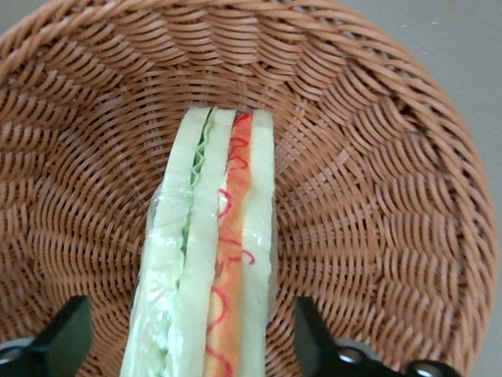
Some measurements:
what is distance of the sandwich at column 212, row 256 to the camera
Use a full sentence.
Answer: The photo places the sandwich at column 212, row 256 at a depth of 150mm.
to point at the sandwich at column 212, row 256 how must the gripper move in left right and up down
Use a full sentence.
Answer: To aim the arm at the sandwich at column 212, row 256, jog it 8mm to the right and 26mm up.
